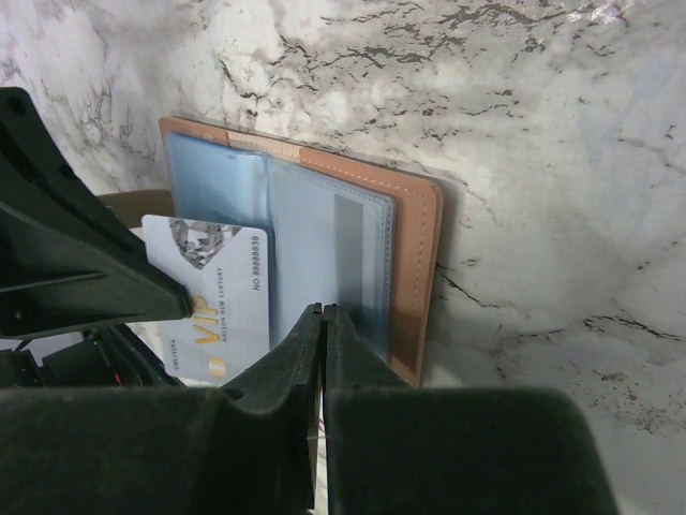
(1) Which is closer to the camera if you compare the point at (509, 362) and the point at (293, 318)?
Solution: the point at (509, 362)
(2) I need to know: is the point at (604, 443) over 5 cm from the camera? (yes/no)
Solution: yes
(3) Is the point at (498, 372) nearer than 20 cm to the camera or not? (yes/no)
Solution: yes
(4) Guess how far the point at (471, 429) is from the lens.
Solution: 3.1 cm
